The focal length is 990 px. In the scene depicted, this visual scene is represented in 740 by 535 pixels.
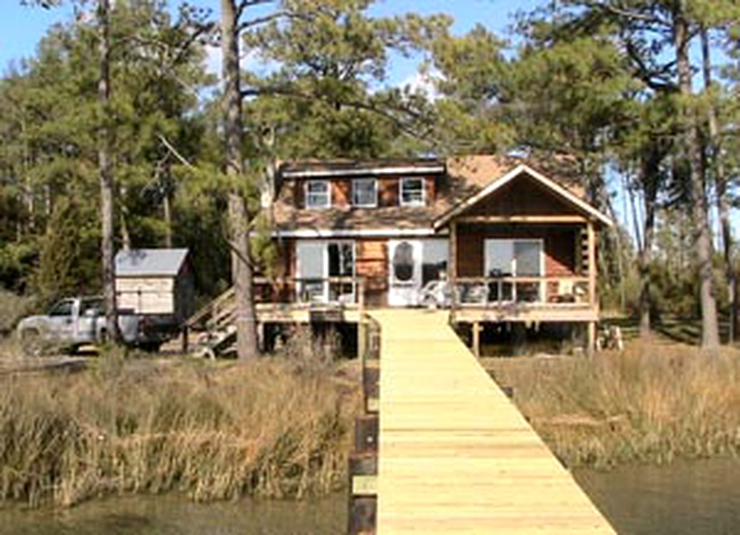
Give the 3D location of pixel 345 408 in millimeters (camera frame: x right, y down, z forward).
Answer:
(-371, 2129, 15039)

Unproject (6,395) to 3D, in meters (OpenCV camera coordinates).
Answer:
(-4.75, 1.68, 13.02)

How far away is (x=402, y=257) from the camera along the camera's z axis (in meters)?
28.0

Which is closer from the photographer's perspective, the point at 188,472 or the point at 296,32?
the point at 188,472

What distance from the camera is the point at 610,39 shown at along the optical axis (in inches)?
1013

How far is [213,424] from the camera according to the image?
1383cm

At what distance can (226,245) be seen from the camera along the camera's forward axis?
150 feet

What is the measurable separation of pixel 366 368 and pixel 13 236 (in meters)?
30.6

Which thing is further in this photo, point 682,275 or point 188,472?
point 682,275

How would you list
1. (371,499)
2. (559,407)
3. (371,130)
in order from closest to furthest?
1. (371,499)
2. (559,407)
3. (371,130)

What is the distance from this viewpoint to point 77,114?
2033cm

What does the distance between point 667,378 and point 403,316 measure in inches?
217

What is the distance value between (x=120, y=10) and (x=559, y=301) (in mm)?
14480

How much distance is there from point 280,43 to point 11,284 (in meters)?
13.9

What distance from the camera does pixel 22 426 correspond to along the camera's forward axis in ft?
41.7

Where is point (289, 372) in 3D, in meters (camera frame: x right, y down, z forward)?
(-1.30, 1.71, 16.14)

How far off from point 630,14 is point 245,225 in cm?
1179

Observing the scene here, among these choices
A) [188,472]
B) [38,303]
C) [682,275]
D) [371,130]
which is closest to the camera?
[188,472]

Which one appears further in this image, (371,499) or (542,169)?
(542,169)

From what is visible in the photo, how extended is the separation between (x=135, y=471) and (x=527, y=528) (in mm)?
8503

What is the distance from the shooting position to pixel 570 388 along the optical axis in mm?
16297

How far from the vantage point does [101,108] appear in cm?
1939

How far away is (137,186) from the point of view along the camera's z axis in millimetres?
26516
